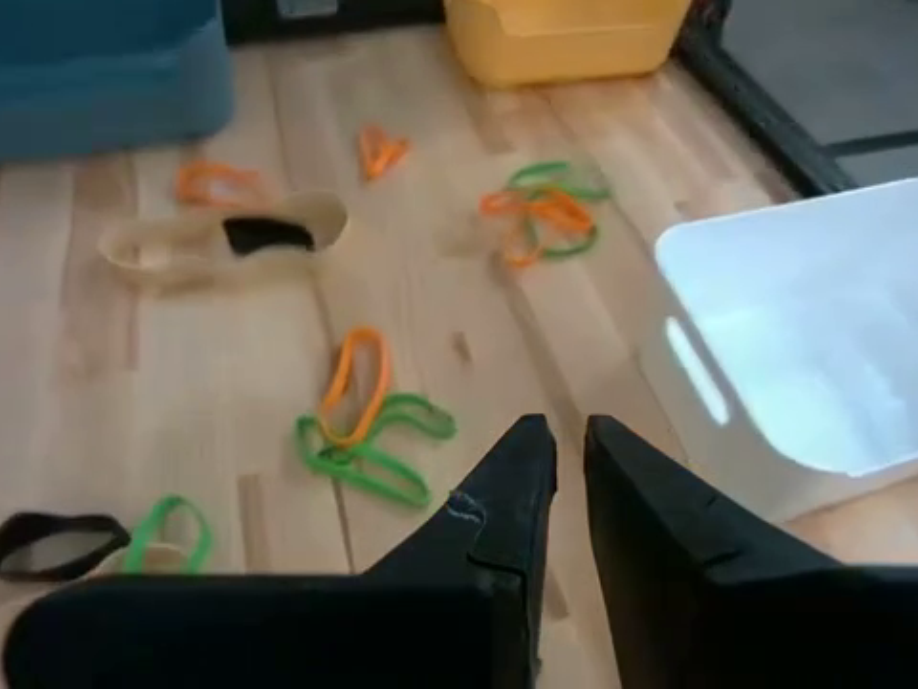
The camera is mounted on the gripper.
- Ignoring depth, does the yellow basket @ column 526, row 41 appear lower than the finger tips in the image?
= no
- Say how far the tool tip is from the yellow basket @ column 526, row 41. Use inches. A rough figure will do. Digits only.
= 18
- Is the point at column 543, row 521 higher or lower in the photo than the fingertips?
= lower
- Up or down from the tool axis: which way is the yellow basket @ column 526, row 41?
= up
